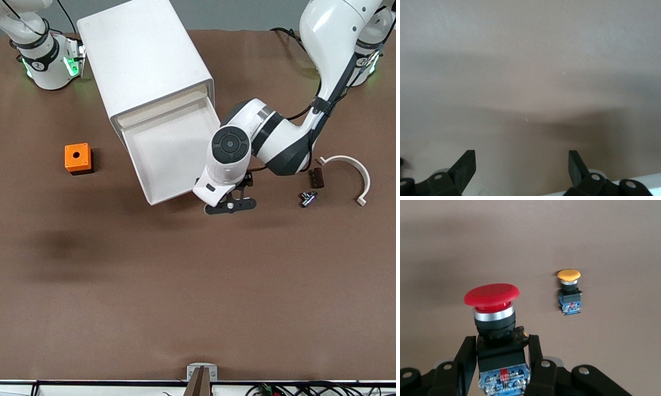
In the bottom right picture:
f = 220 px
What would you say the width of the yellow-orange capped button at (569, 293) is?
Just about 4.0 cm.
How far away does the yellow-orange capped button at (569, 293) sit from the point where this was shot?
The yellow-orange capped button at (569, 293) sits about 38.1 cm away.
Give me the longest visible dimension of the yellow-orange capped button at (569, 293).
My estimate is 8.1 cm.
